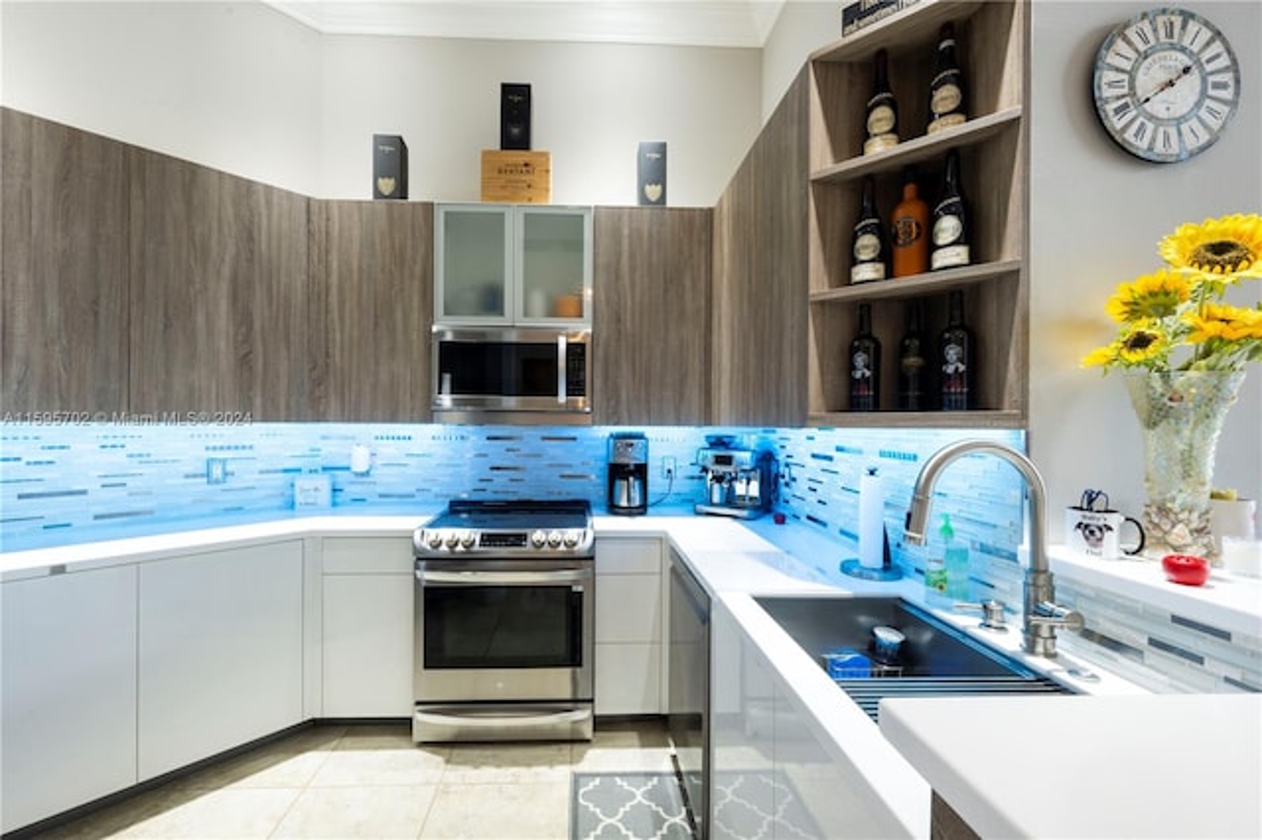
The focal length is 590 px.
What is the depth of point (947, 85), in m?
1.328
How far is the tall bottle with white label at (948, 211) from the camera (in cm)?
130.5
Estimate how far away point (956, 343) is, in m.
1.328
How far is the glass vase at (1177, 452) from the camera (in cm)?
102.1
